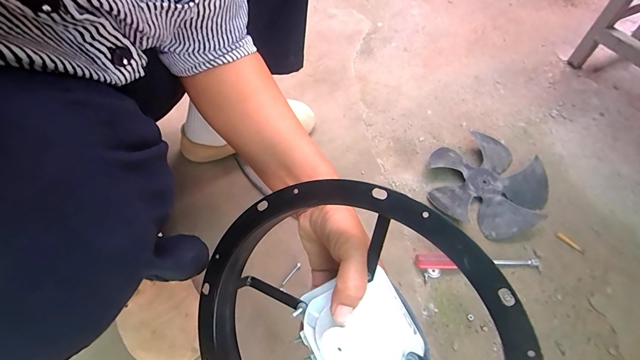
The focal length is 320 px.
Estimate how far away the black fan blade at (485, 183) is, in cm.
53.6
